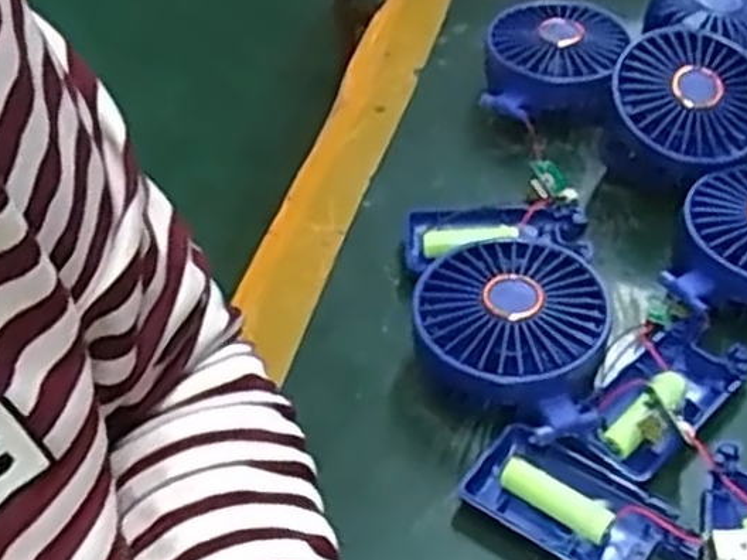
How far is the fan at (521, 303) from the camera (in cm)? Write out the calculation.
Endpoints: (552, 202), (552, 431)
Real span ≈ 10.6 cm
Span in the image = 431 - 202 = 229 px
Focal length ≈ 990 px
Distance from the camera = focal length · real span / span in the image = 990 · 10.6 / 229 = 45.8 cm
